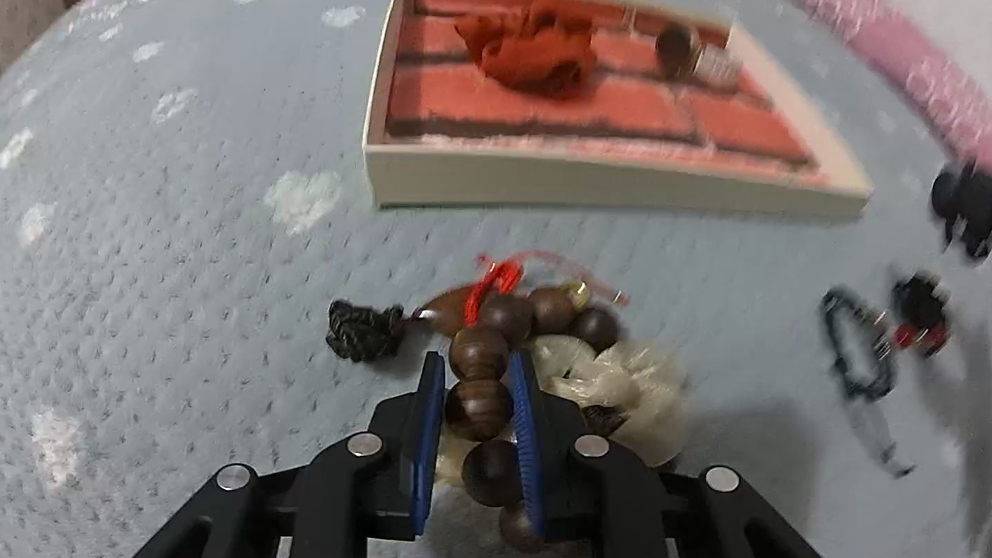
**Question:** Suppose one were moved onto the camera's line of sight to the other, both keeping their distances. Which of the black knotted tassel or the rust-red scrunchie near (533, 53) would do the blocking?
**Answer:** the black knotted tassel

**Question:** To push the black knotted tassel toward the cream scrunchie near (609, 380), which side of the black knotted tassel does my hand go on, left or right, from the camera's view?
**Answer:** left

**Question:** Compared with the rust-red scrunchie near (533, 53), which side edge of the frame is the black knotted tassel farther from, left or right?
**Answer:** right

**Question:** Someone ordered these by distance from the lens, farthest first: the black knotted tassel, then the rust-red scrunchie near (533, 53). Is that wrong or correct?
**Answer:** wrong

